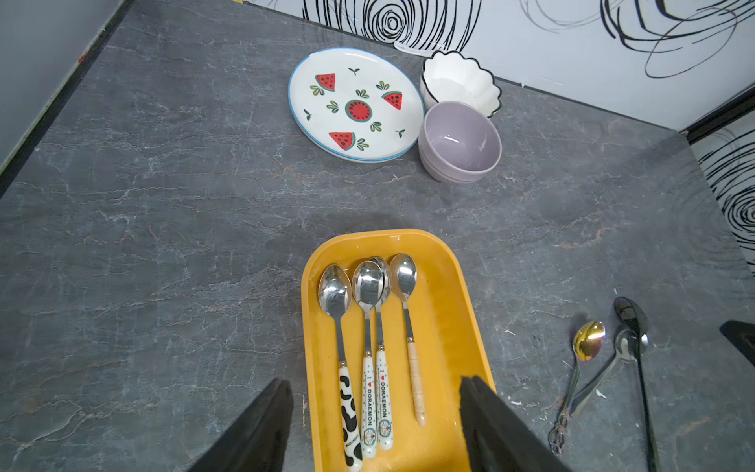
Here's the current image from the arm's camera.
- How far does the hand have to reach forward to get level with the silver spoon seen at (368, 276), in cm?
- Approx. 18.7 centimetres
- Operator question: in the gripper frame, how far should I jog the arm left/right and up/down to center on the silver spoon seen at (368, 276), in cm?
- 0.8 centimetres to the left, 8.2 centimetres down
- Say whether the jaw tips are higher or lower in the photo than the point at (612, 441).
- Higher
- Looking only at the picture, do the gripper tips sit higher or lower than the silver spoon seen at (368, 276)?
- Lower
